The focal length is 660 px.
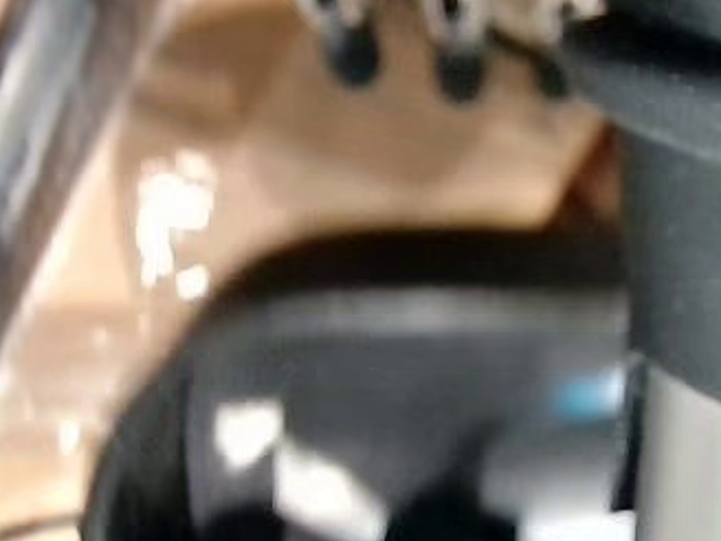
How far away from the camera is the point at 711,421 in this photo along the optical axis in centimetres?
8.6

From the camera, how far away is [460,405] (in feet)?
0.542

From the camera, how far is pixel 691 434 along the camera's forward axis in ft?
0.295

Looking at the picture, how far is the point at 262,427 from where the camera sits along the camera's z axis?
150 millimetres

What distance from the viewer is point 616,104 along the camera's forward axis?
0.066 m

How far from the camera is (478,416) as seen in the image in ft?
0.555

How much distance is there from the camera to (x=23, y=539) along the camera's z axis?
210mm
